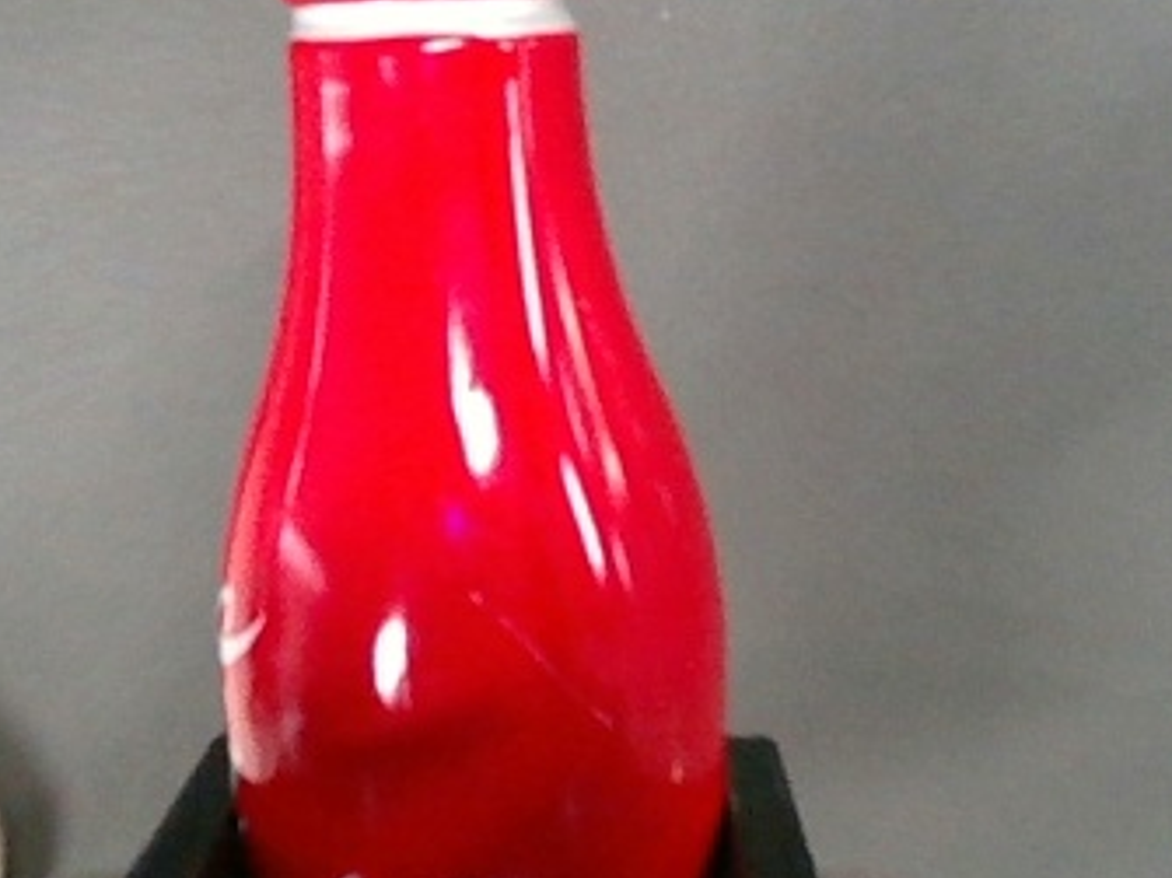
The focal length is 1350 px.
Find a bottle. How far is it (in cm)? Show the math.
Pixel: (470, 617)
Edge pixels: (239, 480), (694, 480)
Size in the image = 694 - 239 = 455 px
Real size: about 4.0 cm
Distance = focal length * real size / size in the image = 1350 * 4.0 / 455 = 11.9 cm
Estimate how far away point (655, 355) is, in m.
0.260
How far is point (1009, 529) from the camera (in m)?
0.269
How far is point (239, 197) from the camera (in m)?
0.252
